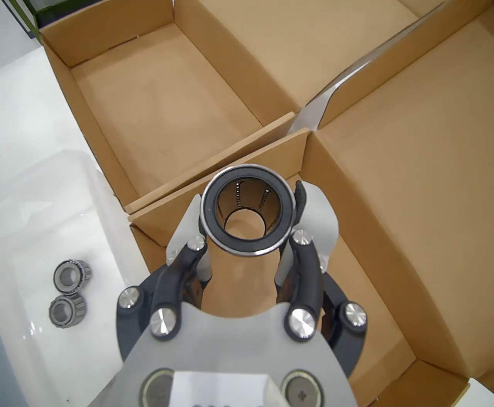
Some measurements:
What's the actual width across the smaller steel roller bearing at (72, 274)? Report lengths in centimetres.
About 4.0 centimeters

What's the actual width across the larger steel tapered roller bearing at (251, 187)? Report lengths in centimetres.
About 5.0 centimeters

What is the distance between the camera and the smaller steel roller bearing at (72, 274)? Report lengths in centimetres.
About 20.1 centimeters

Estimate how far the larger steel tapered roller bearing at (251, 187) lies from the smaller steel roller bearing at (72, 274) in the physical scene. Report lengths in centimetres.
About 24.3 centimeters

